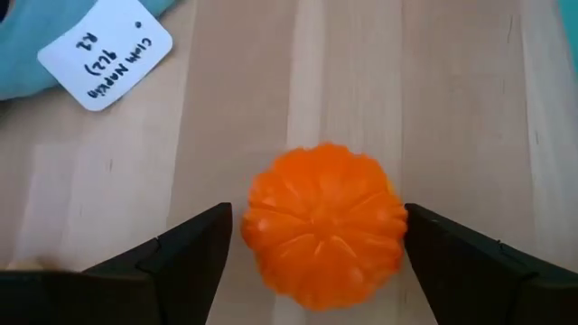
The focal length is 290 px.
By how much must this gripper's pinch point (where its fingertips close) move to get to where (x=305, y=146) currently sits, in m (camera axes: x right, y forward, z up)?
(-0.005, 0.007, 0.027)

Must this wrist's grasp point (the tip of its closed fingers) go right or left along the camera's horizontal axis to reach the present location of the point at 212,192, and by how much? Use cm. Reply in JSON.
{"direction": "left", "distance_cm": 4.1}

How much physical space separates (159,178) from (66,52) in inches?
2.76

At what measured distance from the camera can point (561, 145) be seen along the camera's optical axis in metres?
0.109

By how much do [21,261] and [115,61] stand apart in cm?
9.2

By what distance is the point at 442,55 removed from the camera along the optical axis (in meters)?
0.120

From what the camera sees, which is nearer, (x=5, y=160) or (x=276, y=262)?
(x=276, y=262)

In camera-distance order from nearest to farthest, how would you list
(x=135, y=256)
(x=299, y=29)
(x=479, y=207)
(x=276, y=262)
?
1. (x=135, y=256)
2. (x=276, y=262)
3. (x=479, y=207)
4. (x=299, y=29)

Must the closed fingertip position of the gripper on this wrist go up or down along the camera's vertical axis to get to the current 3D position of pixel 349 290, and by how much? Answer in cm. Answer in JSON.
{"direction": "down", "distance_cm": 1.8}

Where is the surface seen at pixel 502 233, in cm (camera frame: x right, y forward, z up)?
(7.7, 10.6, -2.5)

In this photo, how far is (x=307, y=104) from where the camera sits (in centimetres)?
12.1

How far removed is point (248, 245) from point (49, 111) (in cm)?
11.5

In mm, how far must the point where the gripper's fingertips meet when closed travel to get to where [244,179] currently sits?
32

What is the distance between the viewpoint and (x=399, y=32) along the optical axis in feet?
0.405

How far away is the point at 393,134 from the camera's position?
0.115 metres

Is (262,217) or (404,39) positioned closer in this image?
(262,217)

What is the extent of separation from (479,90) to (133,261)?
0.432ft

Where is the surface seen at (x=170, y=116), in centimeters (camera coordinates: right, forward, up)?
(-5.2, 12.6, 2.1)

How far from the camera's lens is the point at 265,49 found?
128mm

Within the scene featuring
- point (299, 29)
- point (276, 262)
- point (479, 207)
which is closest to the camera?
point (276, 262)

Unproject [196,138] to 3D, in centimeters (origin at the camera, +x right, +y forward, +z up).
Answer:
(-4.0, 12.2, 1.1)

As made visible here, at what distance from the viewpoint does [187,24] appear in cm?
13.4

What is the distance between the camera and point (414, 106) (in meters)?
0.117

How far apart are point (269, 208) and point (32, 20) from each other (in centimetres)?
13.9

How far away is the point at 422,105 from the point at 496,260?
70mm

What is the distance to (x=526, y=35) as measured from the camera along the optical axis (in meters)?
0.118

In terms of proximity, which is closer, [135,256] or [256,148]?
[135,256]
